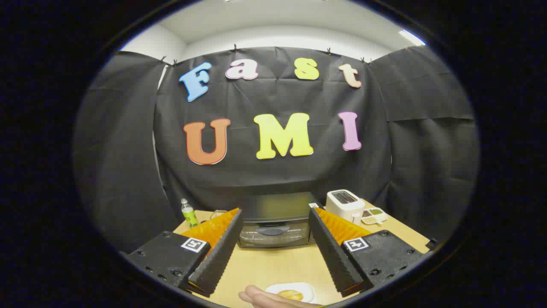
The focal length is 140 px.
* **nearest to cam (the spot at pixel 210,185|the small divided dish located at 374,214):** the small divided dish located at 374,214
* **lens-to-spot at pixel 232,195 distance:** 72.0 cm
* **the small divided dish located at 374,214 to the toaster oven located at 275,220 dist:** 50.7 cm
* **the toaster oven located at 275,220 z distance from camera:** 37.1 cm
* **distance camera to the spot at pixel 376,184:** 81.4 cm
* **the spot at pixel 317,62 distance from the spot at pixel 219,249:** 117.9 cm
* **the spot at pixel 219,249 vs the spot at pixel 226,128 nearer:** the spot at pixel 219,249
